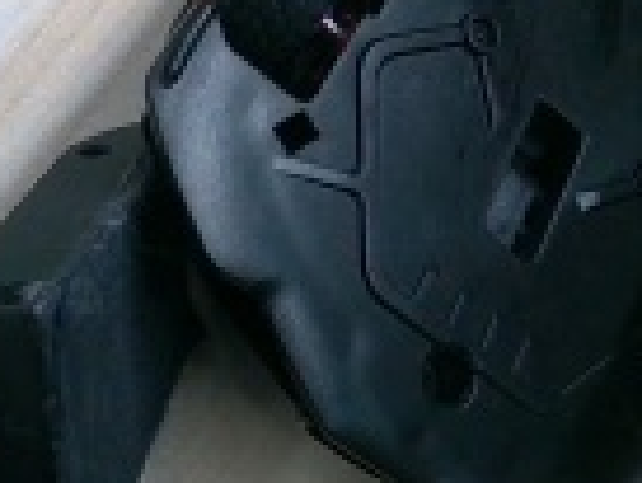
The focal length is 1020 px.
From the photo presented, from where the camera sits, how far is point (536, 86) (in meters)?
0.09

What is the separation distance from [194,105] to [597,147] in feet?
0.12

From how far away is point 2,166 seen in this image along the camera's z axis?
0.11m

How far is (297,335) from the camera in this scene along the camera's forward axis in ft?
0.25

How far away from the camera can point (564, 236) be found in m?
0.09

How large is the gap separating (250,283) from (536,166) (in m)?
0.03

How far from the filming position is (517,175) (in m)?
0.08

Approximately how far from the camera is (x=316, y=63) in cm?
8.0

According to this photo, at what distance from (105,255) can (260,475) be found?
0.134 feet

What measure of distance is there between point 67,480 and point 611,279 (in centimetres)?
4.6

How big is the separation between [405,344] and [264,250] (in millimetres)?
13

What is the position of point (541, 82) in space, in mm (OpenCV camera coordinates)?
(19, -14, 86)

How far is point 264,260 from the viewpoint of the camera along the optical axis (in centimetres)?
7.6

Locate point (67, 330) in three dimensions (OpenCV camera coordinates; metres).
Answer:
(-0.016, 0.005, 0.066)

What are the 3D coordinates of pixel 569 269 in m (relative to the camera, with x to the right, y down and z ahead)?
(0.021, 0.002, 0.084)

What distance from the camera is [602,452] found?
0.275 ft

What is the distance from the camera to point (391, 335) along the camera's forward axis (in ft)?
0.26

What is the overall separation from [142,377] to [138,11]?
56 millimetres
